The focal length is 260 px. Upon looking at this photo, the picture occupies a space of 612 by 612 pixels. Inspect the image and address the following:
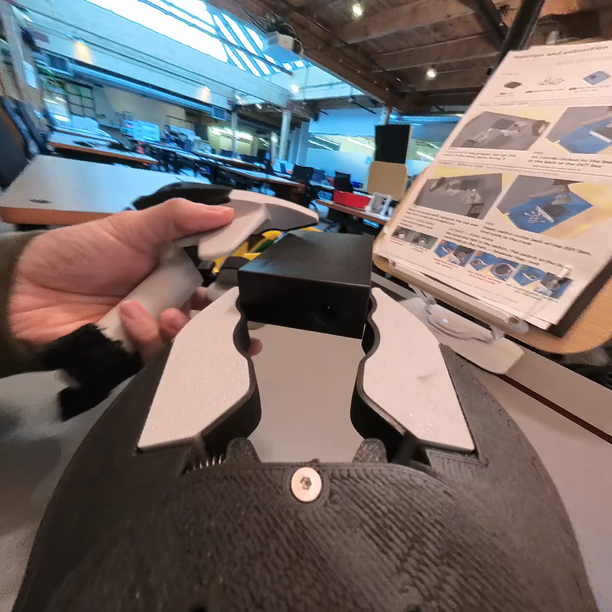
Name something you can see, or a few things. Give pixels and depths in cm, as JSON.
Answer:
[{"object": "printed instruction sheet", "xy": [516, 198], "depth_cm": 37.7}, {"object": "white table", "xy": [308, 390], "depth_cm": 29.5}, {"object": "switch", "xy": [304, 281], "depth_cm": 10.3}]

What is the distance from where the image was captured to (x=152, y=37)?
473.1 centimetres

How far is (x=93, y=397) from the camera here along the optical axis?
13.5 cm

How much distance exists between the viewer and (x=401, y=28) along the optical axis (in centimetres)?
405.0

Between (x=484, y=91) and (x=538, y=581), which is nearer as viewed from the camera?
(x=538, y=581)

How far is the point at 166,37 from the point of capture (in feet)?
15.811

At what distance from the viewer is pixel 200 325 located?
0.098m

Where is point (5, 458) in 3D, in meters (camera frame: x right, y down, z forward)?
(-0.212, 0.108, 0.182)

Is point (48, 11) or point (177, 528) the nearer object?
point (177, 528)

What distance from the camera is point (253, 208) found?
0.504 ft

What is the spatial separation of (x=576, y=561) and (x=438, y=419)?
0.095 feet

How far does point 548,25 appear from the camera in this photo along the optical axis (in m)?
3.576

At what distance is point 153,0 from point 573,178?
6960 millimetres

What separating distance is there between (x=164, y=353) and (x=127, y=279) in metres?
0.099

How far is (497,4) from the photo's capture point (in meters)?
3.404

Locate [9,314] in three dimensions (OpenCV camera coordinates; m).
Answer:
(-0.151, 0.004, 0.131)

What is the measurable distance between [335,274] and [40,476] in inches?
9.63
